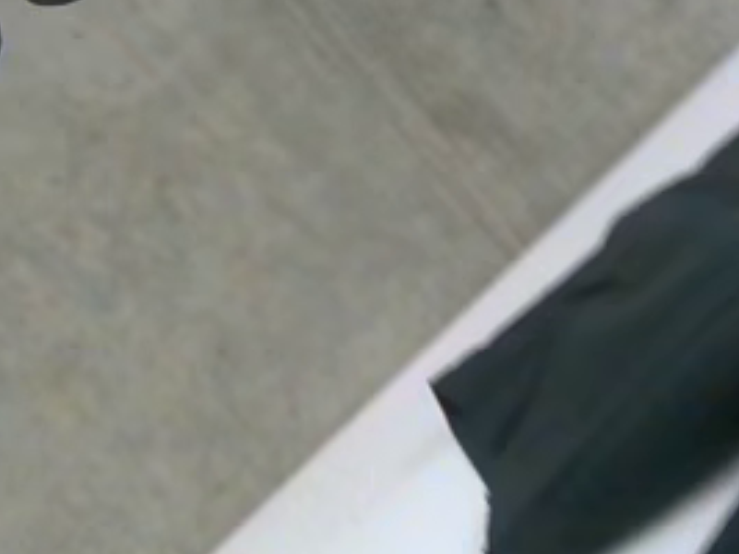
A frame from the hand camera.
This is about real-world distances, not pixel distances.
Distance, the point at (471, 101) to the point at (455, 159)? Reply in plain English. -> My estimate is 0.043 metres.
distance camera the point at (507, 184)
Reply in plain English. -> Roughly 0.794 metres.
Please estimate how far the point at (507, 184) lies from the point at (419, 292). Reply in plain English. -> Just about 0.102 metres.
